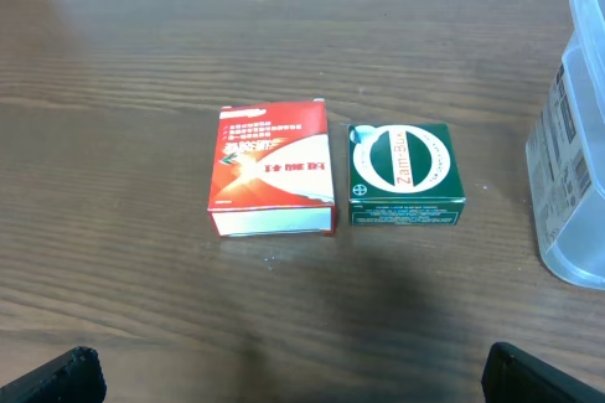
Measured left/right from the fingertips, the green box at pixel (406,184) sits 7 centimetres right.
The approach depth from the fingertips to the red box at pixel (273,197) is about 14 centimetres.
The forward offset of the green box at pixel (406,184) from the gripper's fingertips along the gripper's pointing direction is 14 centimetres.
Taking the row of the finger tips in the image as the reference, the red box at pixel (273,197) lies above it.
